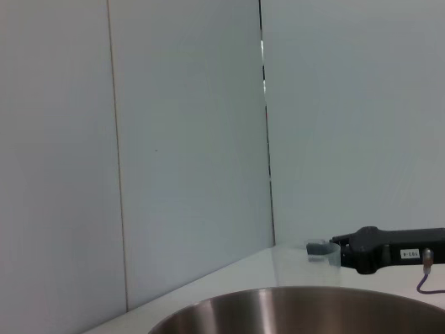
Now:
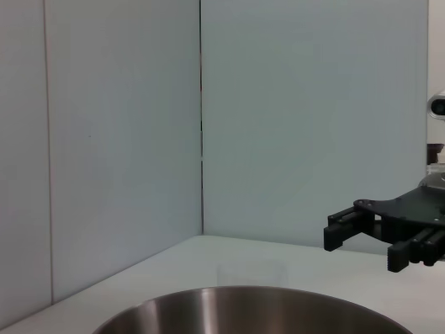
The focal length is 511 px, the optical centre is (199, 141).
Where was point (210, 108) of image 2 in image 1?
[275, 118]
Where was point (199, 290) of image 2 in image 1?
[256, 290]
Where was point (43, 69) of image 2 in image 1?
[108, 89]
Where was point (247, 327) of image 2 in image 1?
[306, 327]
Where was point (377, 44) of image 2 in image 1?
[444, 40]
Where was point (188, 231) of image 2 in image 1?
[259, 242]
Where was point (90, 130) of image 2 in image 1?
[155, 145]
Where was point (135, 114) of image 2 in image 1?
[199, 128]
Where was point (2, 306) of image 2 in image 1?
[80, 312]
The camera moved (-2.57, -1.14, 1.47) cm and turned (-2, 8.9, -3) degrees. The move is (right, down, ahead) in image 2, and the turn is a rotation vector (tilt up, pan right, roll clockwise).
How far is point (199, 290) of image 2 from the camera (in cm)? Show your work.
In image 1: (256, 290)
Lens distortion: small
Corrected for the turn = (256, 290) rotated by (2, -8.9, 3) degrees = (169, 271)
Parallax in x = 169 - 199 = -30 px
Pixels from centre = 169 - 199 = -30 px
Depth = (focal length · move right - pixels from centre · move ahead) / parallax = (511 · (-2.57) - (-30) · 1.47) / (-30) = (-1313.27 - (-44.1)) / (-30) = -1269.17 / (-30) = 42.3 cm
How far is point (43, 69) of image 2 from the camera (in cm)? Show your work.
In image 1: (108, 89)
Lens distortion: small
Corrected for the turn = (108, 89) rotated by (2, -8.9, 3) degrees = (26, 61)
Parallax in x = 26 - 43 = -17 px
Pixels from centre = 26 - 199 = -173 px
Depth = (focal length · move right - pixels from centre · move ahead) / parallax = (511 · (-2.57) - (-173) · 1.47) / (-17) = (-1313.27 - (-254.31)) / (-17) = -1058.96 / (-17) = 62.3 cm
